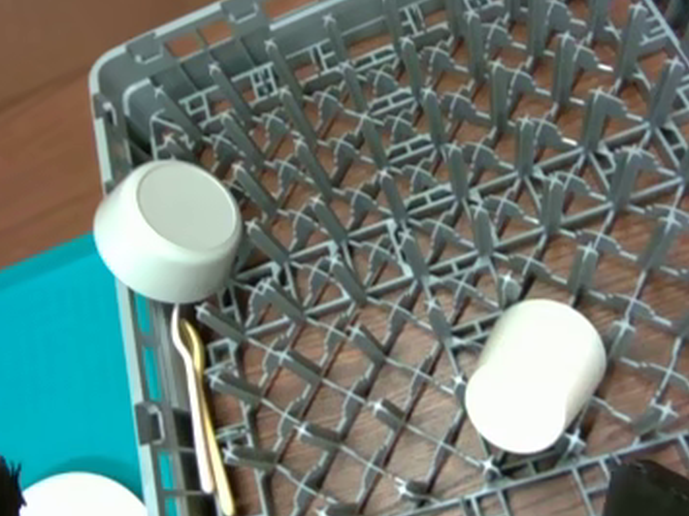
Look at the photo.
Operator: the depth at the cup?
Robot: 350 millimetres
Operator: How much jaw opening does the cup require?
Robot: 68 millimetres
